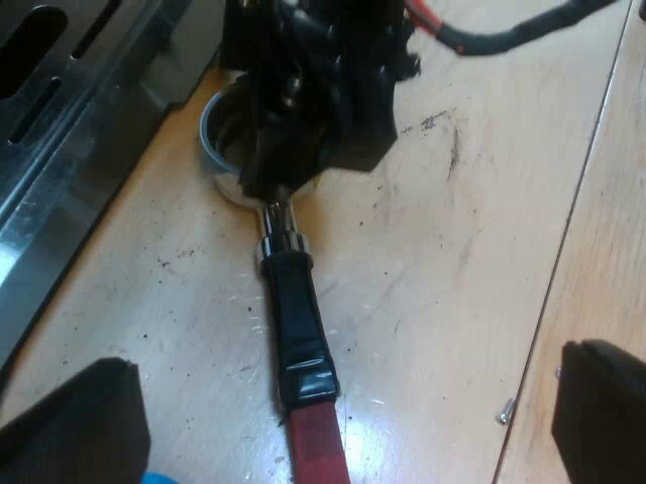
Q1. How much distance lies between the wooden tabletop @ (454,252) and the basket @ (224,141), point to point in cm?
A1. 13.3

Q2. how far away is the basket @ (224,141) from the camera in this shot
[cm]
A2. 31.4

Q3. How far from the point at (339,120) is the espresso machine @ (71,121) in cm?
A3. 13.2

